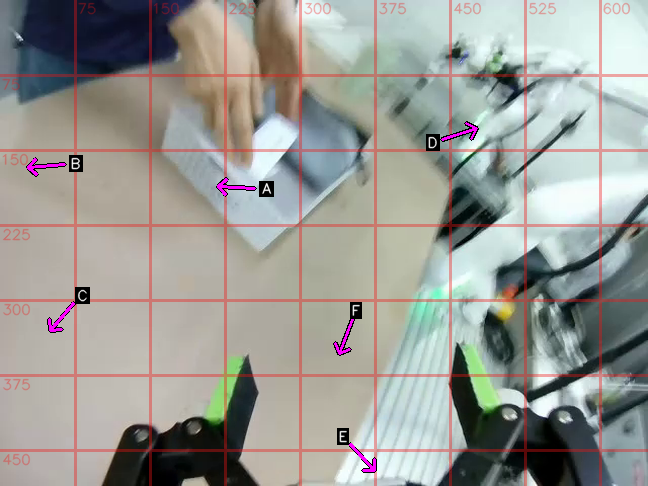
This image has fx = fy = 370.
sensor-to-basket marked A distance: 430 millimetres
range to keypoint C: 257 millimetres
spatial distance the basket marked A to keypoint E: 503 millimetres
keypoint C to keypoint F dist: 332 millimetres
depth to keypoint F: 450 millimetres
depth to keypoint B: 312 millimetres
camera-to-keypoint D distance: 1802 millimetres
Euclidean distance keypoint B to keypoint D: 1971 millimetres
